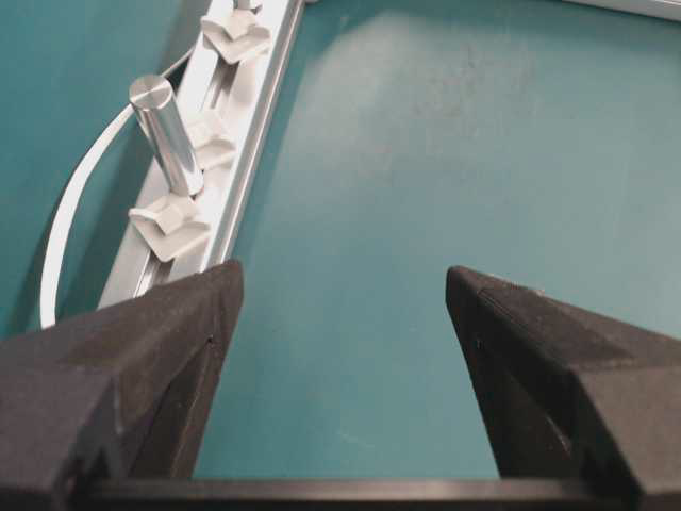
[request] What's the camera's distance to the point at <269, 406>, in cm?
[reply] About 23.1 cm.
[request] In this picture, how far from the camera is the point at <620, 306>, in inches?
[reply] The camera is 9.7 in from the point at <620, 306>.
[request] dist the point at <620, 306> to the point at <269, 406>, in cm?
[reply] Approximately 13.1 cm.
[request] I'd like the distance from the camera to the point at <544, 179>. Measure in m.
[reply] Somewhere near 0.267 m.
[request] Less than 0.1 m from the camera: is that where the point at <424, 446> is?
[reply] no
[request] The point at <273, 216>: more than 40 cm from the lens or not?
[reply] no
